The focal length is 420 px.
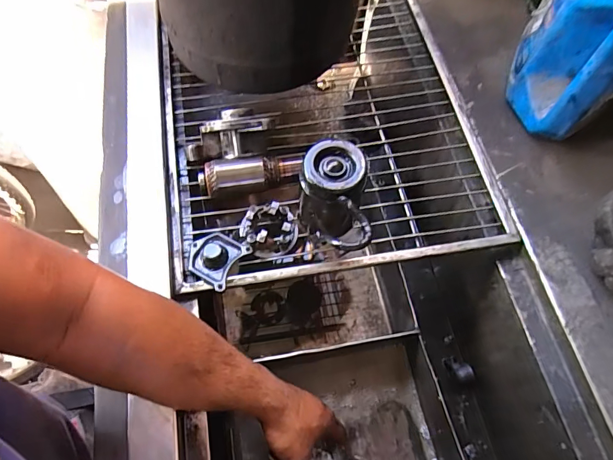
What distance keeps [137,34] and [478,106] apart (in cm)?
55.6

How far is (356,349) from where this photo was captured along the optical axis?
614 mm

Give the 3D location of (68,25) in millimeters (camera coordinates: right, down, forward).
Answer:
(-575, -492, 956)

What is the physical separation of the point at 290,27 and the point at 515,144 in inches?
13.38

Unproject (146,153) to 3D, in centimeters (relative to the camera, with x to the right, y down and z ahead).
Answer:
(-31.5, -14.9, 79.2)

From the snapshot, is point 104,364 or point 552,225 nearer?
point 104,364

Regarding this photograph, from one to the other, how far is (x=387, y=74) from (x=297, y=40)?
0.193 metres

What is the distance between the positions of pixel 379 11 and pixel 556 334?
1.805ft

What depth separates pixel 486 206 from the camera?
1.862 ft

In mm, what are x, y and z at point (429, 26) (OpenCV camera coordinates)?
(193, -324, 683)

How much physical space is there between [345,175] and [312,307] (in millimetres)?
463

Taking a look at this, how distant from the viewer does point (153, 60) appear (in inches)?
27.71

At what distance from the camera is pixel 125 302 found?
0.336 meters

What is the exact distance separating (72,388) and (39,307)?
376mm

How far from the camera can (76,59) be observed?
1019mm

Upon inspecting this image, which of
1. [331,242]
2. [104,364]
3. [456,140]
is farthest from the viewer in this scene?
[456,140]

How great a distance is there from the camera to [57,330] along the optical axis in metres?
0.303

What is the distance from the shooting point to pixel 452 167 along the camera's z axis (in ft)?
1.930

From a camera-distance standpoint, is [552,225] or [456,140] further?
[456,140]

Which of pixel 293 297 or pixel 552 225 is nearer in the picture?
pixel 552 225

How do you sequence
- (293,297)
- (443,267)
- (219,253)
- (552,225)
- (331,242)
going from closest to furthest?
(331,242) → (219,253) → (552,225) → (443,267) → (293,297)

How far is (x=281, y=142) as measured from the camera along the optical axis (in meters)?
0.606

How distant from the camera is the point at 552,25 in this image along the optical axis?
1.704 feet
